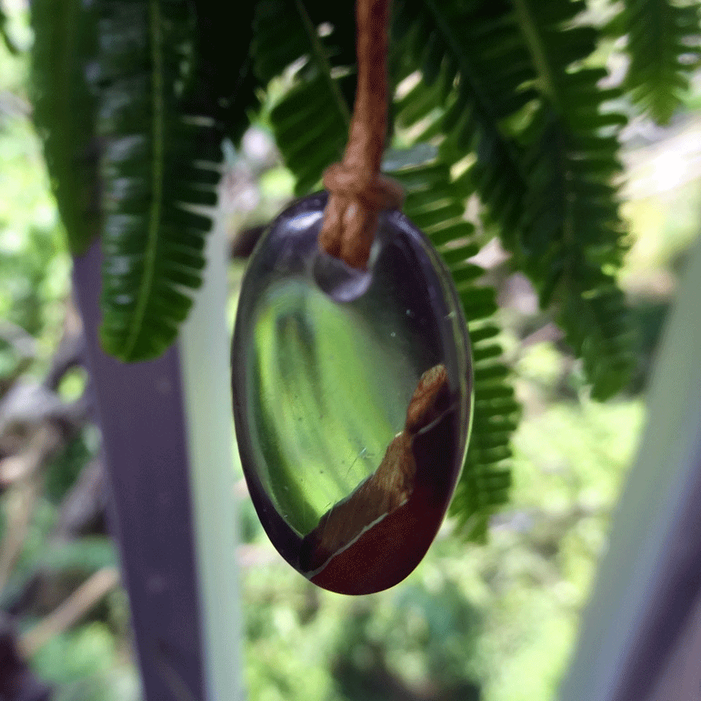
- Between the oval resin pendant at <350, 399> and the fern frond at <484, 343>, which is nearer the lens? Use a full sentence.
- For the fern frond at <484, 343> versus the oval resin pendant at <350, 399>, closer to the camera is the oval resin pendant.
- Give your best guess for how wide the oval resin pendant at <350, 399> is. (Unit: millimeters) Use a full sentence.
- The real-world width of the oval resin pendant at <350, 399> is close to 22 millimeters.
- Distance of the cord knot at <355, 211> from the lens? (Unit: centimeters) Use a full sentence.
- The cord knot at <355, 211> is at a depth of 6.9 centimeters.
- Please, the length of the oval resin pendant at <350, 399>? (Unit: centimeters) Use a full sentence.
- A ruler laid along the oval resin pendant at <350, 399> would read about 3.7 centimeters.
